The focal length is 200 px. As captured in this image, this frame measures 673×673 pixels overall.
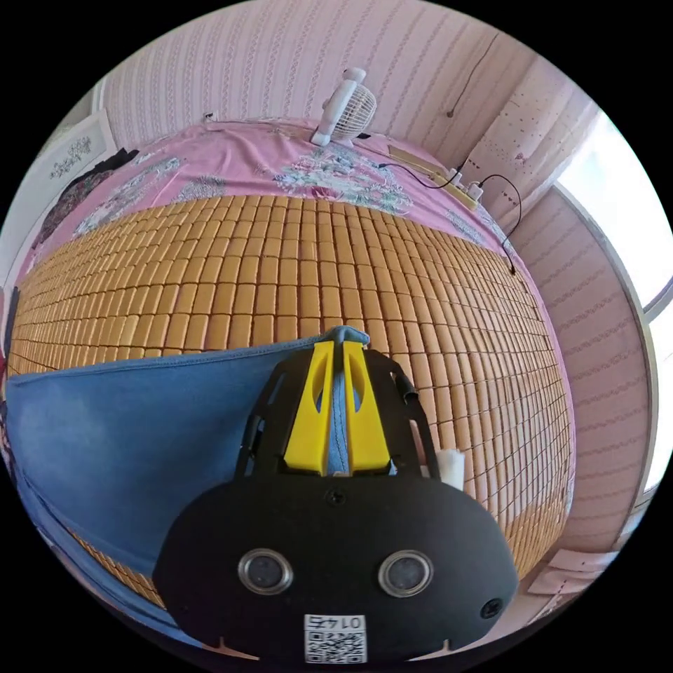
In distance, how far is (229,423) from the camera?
0.464 ft

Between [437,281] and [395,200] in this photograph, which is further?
[395,200]

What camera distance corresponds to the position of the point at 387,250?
270mm

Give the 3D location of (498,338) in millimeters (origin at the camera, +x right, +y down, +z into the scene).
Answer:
(266, -8, 264)

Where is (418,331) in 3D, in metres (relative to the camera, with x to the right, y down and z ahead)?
(0.095, -0.014, 0.225)

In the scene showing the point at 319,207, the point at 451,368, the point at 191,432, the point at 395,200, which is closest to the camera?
the point at 191,432

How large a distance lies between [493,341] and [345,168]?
50.6 cm

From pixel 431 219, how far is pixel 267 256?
0.37 meters

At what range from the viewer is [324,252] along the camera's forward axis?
240 millimetres

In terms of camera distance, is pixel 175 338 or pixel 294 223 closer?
pixel 175 338

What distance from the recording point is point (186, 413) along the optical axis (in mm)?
133

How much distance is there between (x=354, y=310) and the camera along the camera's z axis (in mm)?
216

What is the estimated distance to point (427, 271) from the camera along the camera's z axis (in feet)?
0.91

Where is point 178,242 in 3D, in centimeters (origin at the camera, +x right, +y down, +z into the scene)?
(-22.5, -14.0, 19.9)

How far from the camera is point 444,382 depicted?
20.7 cm

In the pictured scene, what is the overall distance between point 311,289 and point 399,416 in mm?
176

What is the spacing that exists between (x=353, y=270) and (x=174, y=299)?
21.7 cm

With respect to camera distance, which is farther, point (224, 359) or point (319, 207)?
point (319, 207)

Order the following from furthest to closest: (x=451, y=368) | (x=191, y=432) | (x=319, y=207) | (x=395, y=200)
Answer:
(x=395, y=200), (x=319, y=207), (x=451, y=368), (x=191, y=432)

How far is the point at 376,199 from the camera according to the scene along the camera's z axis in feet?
1.10

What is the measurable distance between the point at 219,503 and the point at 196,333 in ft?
0.58

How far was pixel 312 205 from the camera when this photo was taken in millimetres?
280

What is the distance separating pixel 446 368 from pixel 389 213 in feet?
0.98
